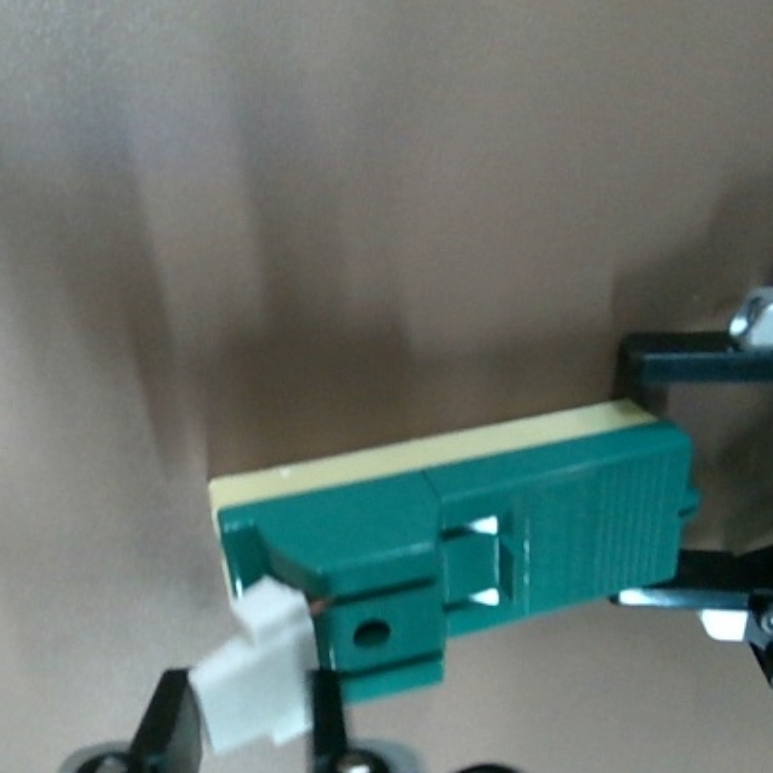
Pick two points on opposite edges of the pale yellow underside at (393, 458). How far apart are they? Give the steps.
Physical size ≈ 11.6 cm
Edge pixels: (209, 497), (636, 407)
Size in the image = sqrt((636 - 209)^2 + (497 - 407)^2) = 436 px
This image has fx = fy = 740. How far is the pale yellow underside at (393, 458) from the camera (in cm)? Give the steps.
Depth = focal length * physical size / size in the image = 740 * 11.6 / 436 = 19.7 cm
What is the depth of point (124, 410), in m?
0.180
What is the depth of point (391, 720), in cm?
23.9
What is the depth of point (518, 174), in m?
0.174
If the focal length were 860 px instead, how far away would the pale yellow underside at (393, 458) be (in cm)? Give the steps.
Depth = focal length * physical size / size in the image = 860 * 11.6 / 436 = 22.9 cm
